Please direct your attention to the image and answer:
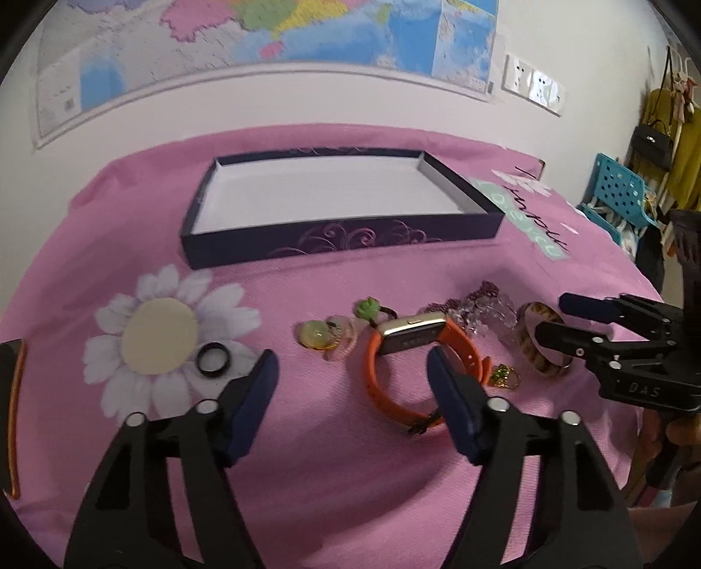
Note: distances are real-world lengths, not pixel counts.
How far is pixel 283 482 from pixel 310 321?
0.09 metres

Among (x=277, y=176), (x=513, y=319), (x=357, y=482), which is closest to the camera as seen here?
(x=357, y=482)

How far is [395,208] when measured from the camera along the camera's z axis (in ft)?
0.91

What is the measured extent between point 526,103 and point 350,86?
426 millimetres

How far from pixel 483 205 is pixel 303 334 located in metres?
0.24

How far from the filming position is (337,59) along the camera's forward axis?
31.7 cm

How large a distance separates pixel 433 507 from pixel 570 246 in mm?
363

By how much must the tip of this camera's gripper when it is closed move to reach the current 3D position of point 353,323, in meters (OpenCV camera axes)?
(0.001, -0.009, 0.035)

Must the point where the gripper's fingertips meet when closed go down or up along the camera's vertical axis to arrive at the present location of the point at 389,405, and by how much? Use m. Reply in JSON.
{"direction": "down", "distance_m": 0.024}

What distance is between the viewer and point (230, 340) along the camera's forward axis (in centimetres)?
14.7

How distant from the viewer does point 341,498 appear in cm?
9.1

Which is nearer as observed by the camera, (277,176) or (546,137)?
(277,176)

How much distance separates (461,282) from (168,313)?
0.22 metres

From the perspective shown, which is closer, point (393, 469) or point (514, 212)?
point (393, 469)

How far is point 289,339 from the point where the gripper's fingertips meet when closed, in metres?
0.04

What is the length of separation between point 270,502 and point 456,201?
1.125 ft

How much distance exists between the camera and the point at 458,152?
1.527ft

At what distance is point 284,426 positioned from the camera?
0.379 feet

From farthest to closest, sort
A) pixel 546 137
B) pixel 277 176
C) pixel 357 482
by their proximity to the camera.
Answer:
pixel 546 137
pixel 277 176
pixel 357 482

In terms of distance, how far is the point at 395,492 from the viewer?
95 mm

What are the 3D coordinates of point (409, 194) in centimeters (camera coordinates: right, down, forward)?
(6.9, -10.6, 30.6)

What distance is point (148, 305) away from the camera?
15.4cm

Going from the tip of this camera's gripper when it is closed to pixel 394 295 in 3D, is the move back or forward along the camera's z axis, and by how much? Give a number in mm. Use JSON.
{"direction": "forward", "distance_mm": 57}

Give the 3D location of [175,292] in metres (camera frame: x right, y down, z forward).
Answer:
(-0.129, 0.007, 0.167)

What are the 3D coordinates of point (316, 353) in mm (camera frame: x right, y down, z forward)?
(-20, 40, 149)

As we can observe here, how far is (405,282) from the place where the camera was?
198 mm
